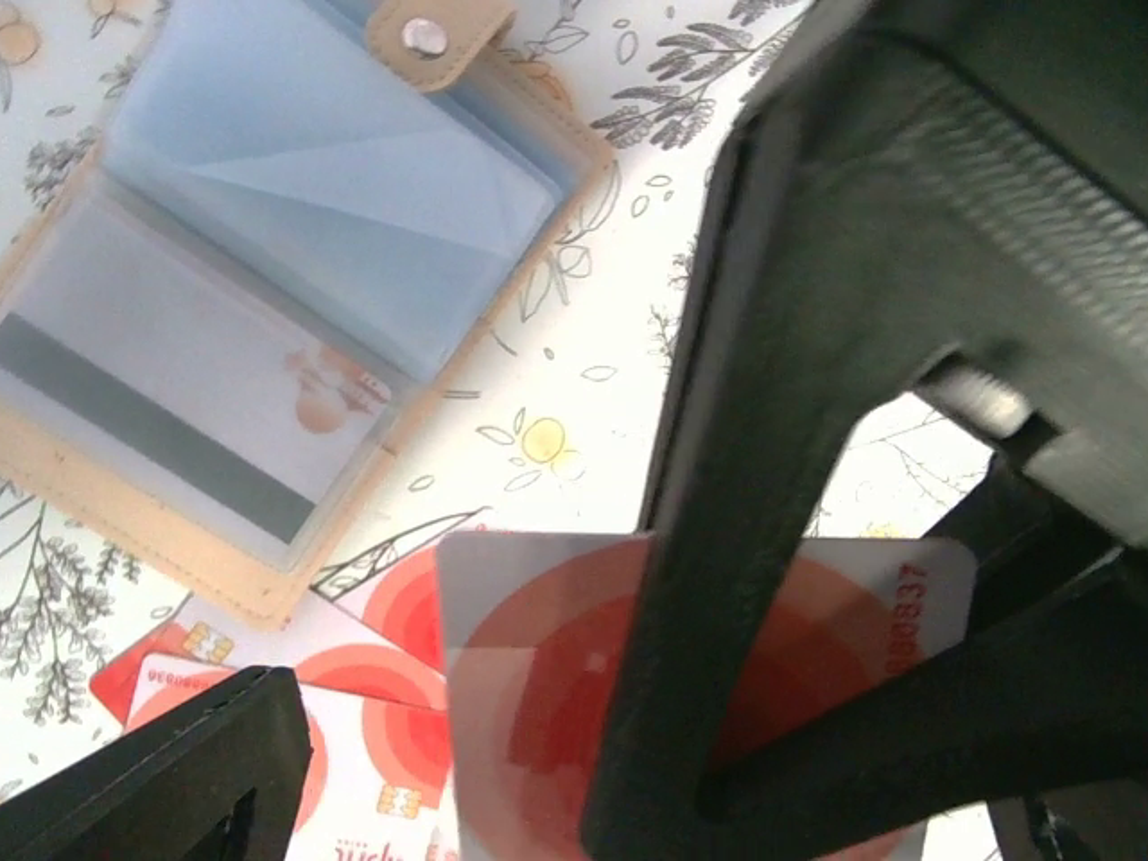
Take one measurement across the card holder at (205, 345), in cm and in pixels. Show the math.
True size ≈ 10.0 cm
Edge pixels: (104, 136), (446, 376)
Size in pixels = √((446 - 104)² + (376 - 136)²) = 418 px
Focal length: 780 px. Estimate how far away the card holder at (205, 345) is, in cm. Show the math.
Distance from the camera = focal length · true size / size in pixels = 780 · 10.0 / 418 = 18.7 cm
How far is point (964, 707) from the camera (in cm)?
7.1
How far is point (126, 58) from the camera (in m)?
0.192
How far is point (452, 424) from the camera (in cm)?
21.3
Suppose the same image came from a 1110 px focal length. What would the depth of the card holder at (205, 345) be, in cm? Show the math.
Distance from the camera = focal length · true size / size in pixels = 1110 · 10.0 / 418 = 26.6 cm
